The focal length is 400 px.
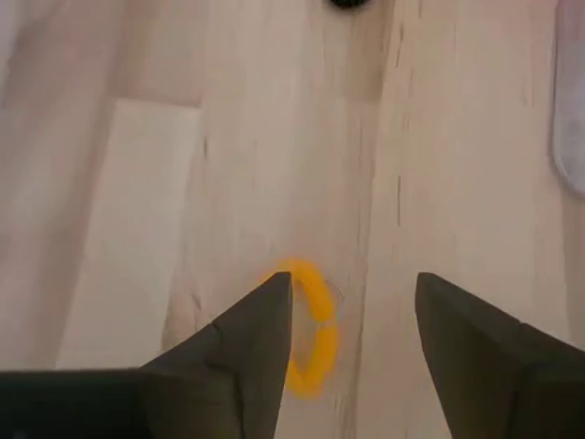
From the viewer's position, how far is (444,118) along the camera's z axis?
0.217 meters

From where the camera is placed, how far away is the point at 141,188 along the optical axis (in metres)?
0.198

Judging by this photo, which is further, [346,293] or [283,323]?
[346,293]

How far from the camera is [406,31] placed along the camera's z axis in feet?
0.734

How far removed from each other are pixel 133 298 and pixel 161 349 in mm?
27

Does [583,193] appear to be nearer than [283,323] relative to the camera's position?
No

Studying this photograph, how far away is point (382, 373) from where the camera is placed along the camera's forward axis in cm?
19.3

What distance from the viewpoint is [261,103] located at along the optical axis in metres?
0.210

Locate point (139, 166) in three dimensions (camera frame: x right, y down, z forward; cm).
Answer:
(-7.4, -2.6, 19.9)

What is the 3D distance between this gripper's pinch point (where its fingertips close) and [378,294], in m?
0.096

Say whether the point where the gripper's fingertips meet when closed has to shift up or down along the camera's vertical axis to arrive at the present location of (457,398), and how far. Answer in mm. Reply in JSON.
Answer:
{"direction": "down", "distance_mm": 18}

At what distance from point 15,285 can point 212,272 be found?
8.7 cm

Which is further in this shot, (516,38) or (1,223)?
(516,38)

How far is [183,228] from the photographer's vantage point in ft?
0.643

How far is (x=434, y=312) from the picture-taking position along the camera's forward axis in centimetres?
9.0

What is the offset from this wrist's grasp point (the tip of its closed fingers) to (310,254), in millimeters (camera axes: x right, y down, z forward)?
(-9, -2, 91)

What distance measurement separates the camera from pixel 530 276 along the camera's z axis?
0.207m

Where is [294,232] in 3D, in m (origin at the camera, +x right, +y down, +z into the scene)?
(0.001, 0.007, 0.200)

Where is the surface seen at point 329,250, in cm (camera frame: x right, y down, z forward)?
(1.9, 1.6, 20.1)

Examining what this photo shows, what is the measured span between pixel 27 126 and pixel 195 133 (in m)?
0.078

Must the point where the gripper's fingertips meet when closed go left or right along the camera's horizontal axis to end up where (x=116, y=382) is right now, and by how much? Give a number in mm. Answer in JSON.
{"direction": "left", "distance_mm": 34}

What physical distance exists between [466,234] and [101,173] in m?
0.189

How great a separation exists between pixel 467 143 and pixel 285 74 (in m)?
0.108

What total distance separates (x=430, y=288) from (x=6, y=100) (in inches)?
8.43

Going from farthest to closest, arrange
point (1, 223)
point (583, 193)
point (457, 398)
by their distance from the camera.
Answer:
point (583, 193), point (1, 223), point (457, 398)

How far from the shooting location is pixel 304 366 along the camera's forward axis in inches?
7.46

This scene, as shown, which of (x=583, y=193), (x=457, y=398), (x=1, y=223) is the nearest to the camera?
(x=457, y=398)
